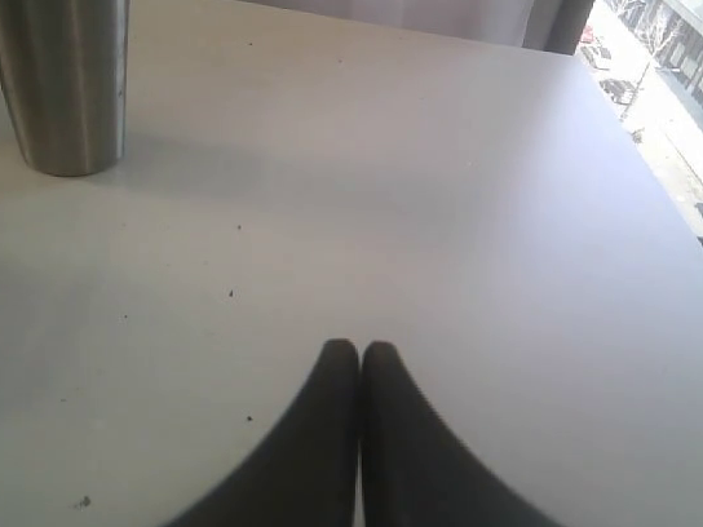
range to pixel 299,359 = 31.5 cm
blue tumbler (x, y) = no blue tumbler visible
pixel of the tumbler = 57,65
